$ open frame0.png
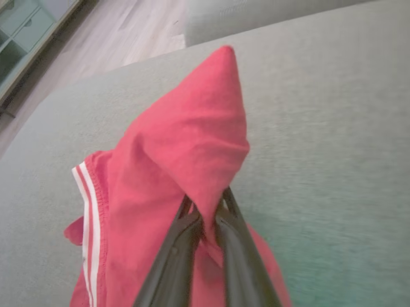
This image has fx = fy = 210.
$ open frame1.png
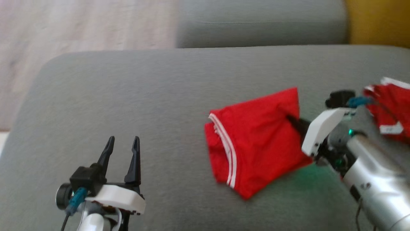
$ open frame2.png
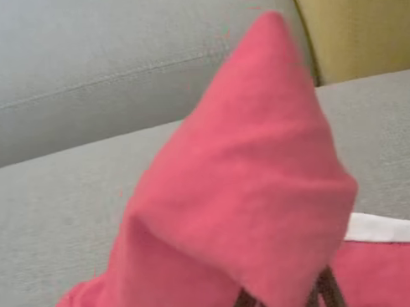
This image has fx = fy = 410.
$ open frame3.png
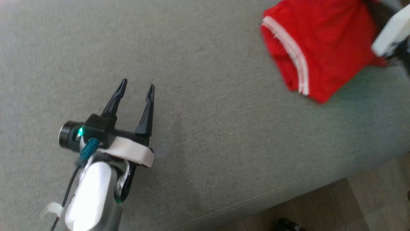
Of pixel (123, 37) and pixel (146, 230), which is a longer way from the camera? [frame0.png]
Pixel (123, 37).
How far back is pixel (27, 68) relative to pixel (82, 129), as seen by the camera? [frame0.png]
1468 mm.
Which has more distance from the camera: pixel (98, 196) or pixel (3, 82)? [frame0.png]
Pixel (3, 82).
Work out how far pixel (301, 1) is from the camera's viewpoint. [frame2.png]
552 mm.
